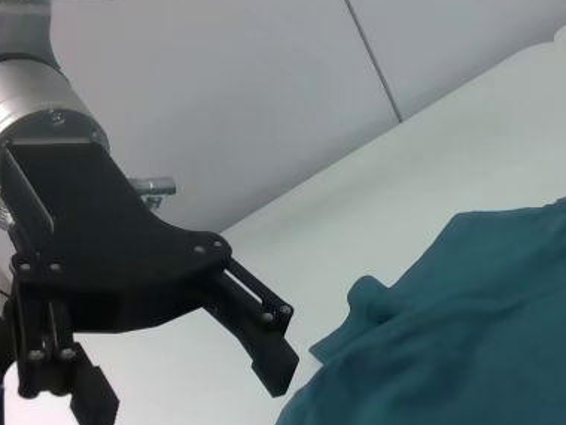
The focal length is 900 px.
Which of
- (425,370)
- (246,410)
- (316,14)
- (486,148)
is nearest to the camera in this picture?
(425,370)

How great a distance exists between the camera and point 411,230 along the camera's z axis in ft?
2.229

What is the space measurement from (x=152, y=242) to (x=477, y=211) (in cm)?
36.7

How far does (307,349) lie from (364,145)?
0.345 meters

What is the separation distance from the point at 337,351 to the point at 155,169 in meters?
0.351

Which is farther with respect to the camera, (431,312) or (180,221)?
(180,221)

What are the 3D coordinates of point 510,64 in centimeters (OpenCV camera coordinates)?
(21.9, -14.2, 86.6)

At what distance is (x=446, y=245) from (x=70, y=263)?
362mm

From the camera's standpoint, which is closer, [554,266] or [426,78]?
[554,266]

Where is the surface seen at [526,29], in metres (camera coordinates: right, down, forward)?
(0.245, -0.184, 0.905)

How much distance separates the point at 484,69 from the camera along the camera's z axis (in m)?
0.908

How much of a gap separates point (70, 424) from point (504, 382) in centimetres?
35.1

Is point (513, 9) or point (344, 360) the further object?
point (513, 9)

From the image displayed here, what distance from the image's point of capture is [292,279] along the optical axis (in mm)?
706

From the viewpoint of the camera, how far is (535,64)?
835mm

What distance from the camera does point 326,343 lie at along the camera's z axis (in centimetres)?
58.6

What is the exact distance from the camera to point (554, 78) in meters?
0.789

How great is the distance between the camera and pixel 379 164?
2.676ft

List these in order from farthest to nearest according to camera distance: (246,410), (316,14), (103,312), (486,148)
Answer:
(316,14) → (486,148) → (246,410) → (103,312)

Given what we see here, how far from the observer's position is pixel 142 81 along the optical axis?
0.827 metres

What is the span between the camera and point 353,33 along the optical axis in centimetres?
86.7

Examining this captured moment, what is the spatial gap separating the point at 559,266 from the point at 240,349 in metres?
0.237

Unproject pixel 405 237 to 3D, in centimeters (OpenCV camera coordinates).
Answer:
(9.2, 1.9, 67.4)
